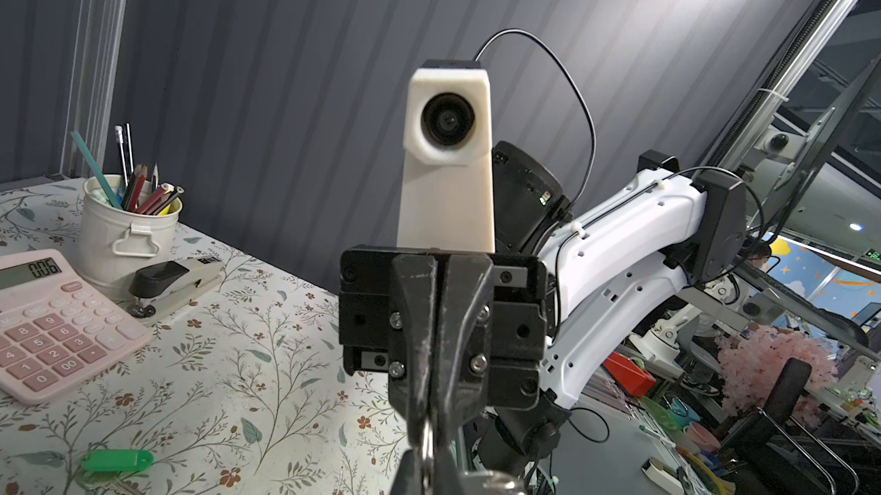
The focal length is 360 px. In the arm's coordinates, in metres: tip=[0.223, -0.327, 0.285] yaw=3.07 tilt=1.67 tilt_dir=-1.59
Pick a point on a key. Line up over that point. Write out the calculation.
Key: at (116, 460)
Going straight down, the gripper lands: below the image
Gap right in the image ≈ -0.164 m
Gap up in the image ≈ 0.158 m
Image right, in the arm's axes = (cos(yaw), sin(yaw)) = (cos(3.07), sin(3.07)) = (-0.997, 0.072)
Image up, in the arm's axes = (-sin(yaw), cos(yaw)) = (-0.072, -0.997)
Move = gap right × image right + gap up × image up = -0.164 × (-0.997, 0.072) + 0.158 × (-0.072, -0.997) = (0.152, -0.169) m
Goal = tip + move = (0.223, -0.327) + (0.152, -0.169) = (0.375, -0.496) m
Distance to move = √(0.152² + (-0.169)²) = 0.227 m
Lined up before the move (within 0.02 m)? 0.227 ≥ 0.02, so no
